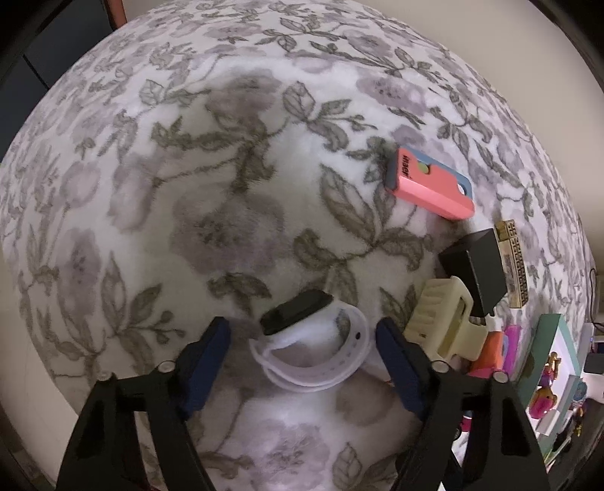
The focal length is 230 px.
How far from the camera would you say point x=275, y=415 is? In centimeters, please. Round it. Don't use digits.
Twelve centimetres
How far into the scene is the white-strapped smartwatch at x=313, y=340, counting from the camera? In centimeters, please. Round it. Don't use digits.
Thirteen centimetres
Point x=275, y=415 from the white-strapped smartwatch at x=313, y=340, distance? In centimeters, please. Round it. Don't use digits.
Five centimetres
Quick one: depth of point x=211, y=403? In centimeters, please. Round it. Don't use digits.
Twelve centimetres
